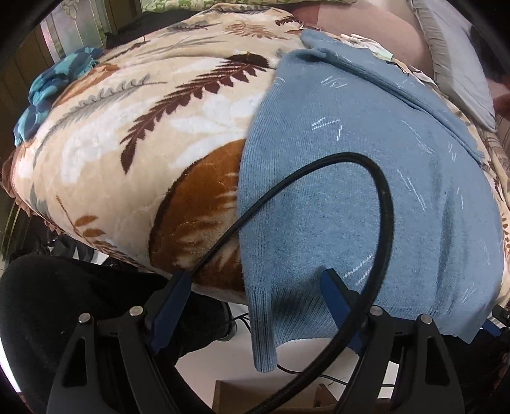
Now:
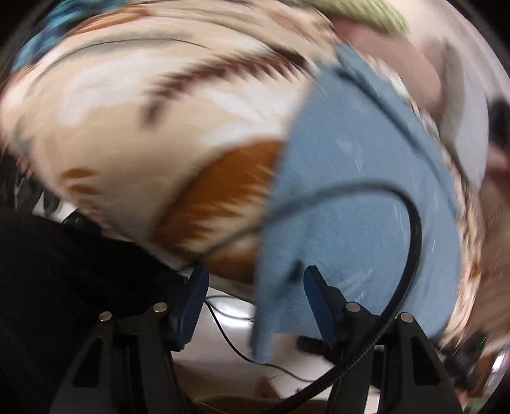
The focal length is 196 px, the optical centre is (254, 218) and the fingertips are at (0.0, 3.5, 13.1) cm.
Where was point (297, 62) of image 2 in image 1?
[257, 64]
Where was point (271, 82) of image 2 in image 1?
[230, 91]
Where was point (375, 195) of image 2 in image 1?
[355, 166]
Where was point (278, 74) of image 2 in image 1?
[237, 81]
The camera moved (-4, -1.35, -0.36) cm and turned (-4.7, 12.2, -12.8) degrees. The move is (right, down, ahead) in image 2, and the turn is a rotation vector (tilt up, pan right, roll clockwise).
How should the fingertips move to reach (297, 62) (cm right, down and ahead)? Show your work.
In image 1: (257, 64)
Lens distortion: large, but it mostly cancels out here
Without the rotation = (257, 64) rotated by (4.7, -12.2, 12.8) degrees = (253, 36)
Disparity in x = 253 - 297 = -44 px
Pixels from centre = 253 - 254 = -1 px
Depth = (focal length · move right - pixels from centre · move ahead) / disparity = (196 · (-4) - (-1) · (-0.36)) / (-44) = (-784 - 0.36) / (-44) = -784.36 / (-44) = 17.8 cm
Right of the camera ≈ 5.3 cm
Down from the camera ≈ -19.0 cm
From the fingertips = (right, down, depth) - fingertips = (5.3, -19.0, 17.8) - (0.0, 3.5, 13.1) = (5.3, -22.5, 4.7) cm
Between the fingers? no
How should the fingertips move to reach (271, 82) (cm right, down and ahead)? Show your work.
In image 1: (230, 91)
Lens distortion: large, but it mostly cancels out here
Without the rotation = (230, 91) rotated by (4.7, -12.2, 12.8) degrees = (218, 54)
Disparity in x = 218 - 271 = -53 px
Pixels from centre = 218 - 254 = -36 px
Depth = (focal length · move right - pixels from centre · move ahead) / disparity = (196 · (-4) - (-36) · (-0.36)) / (-53) = (-784 - 12.96) / (-53) = -796.96 / (-53) = 15.0 cm
Right of the camera ≈ 1.6 cm
Down from the camera ≈ -12.7 cm
From the fingertips = (right, down, depth) - fingertips = (1.6, -12.7, 15.0) - (0.0, 3.5, 13.1) = (1.6, -16.2, 1.9) cm
Between the fingers? no
